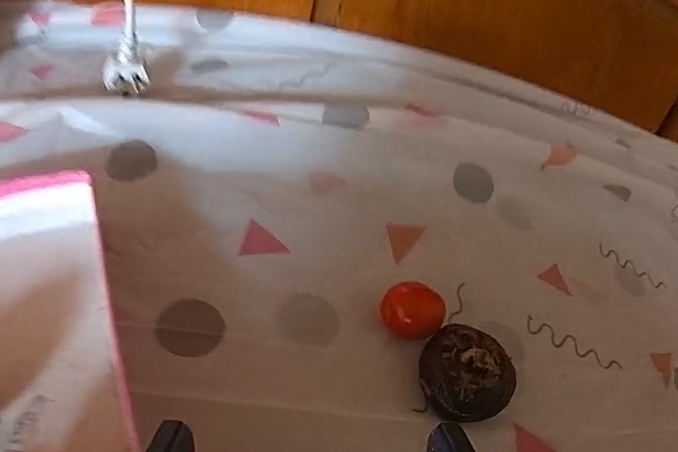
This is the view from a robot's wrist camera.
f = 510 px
To grasp the red tomato at x=411, y=308, the gripper must open about 0.031 m.
The camera's distance to the red tomato at x=411, y=308 comes out to 0.227 m.
